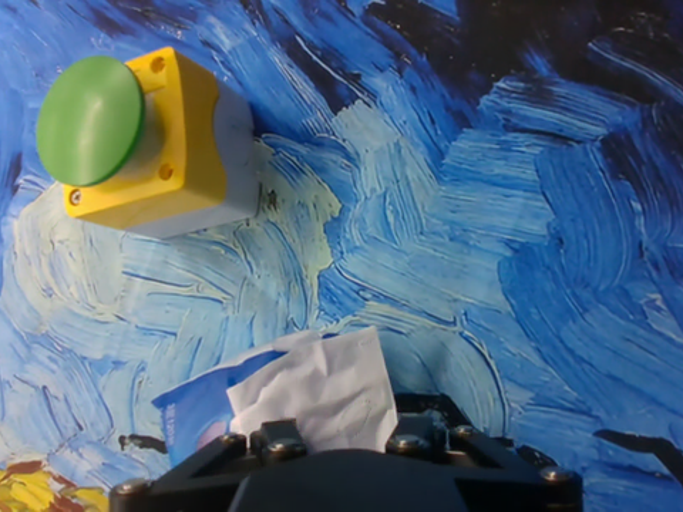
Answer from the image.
Operator: Need the farther of the spot at column 152, row 376 and the small blue tissue packet located at column 189, row 410 from the camera.
A: the spot at column 152, row 376
B: the small blue tissue packet located at column 189, row 410
Robot: A
Operator: Estimate the camera's range to the napkin located at column 319, row 390.
A: 68.5cm
B: 48.6cm
C: 24.5cm
D: 34.5cm
Robot: C
Operator: Under 60cm from the camera, the spot at column 595, row 373?
A: Yes
B: No
Robot: A
Operator: Depth reading at the spot at column 366, row 96?
A: 57.8cm
B: 32.5cm
C: 183.1cm
D: 102.9cm
Robot: B
Operator: What is the depth value of the spot at column 325, row 211?
A: 32.4cm
B: 51.0cm
Robot: A
Operator: Camera-to-spot at column 520, row 111 range?
A: 56.9cm
B: 29.0cm
Robot: B
